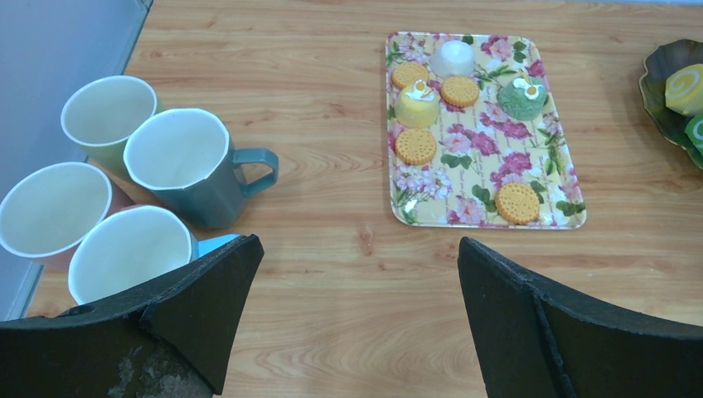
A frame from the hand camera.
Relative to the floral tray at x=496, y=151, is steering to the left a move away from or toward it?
away from

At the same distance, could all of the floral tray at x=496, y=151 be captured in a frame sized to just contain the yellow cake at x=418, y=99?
no

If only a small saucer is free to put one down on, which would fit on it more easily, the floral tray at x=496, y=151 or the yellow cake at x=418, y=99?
the yellow cake

